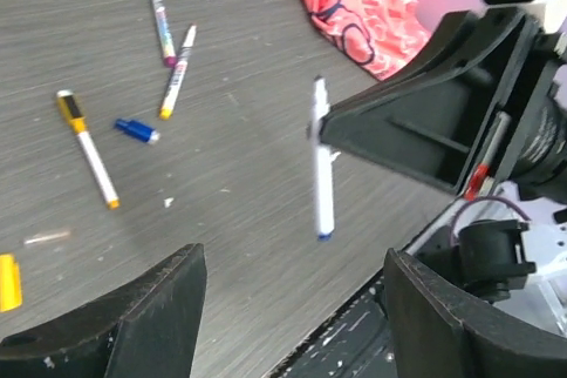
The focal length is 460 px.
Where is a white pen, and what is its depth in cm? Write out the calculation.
Location: (67, 101)
Edge pixels: (61, 90), (116, 207)
Apparent span = √((116 - 61)² + (207 - 90)²) = 129 px
Actual span ≈ 11.3 cm
Distance from the camera = focal length × actual span / apparent span = 460 × 11.3 / 129 = 40.3 cm
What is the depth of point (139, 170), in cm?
43.0
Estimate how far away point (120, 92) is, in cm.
44.2
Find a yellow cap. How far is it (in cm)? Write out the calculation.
Location: (7, 268)
Edge pixels: (6, 253), (10, 309)
Apparent span = √((10 - 6)² + (309 - 253)²) = 56 px
Actual span ≈ 4.0 cm
Distance from the camera = focal length × actual span / apparent span = 460 × 4.0 / 56 = 32.9 cm
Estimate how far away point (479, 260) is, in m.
0.51
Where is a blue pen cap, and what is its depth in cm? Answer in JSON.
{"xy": [139, 130], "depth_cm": 42.9}
